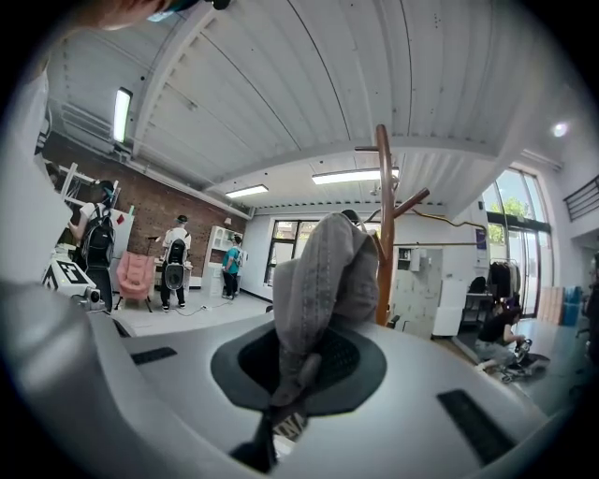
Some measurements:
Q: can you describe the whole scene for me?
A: it's a bright indoor space with a pale ceiling, strip lights and big windows, seen through a very wide round lens. a grey piece of fabric hangs in the middle near a branching wooden stand. a few people are standing on the left, and another is down low on the right.
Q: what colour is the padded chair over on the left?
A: the chair is pink.
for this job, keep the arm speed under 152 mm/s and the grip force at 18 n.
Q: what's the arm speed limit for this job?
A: 152 mm/s
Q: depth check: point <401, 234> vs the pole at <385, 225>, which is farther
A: Point <401, 234>.
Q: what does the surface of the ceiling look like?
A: it's ribbed, with long parallel ridges running across it.
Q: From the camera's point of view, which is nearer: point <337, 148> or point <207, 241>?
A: Point <337, 148>.
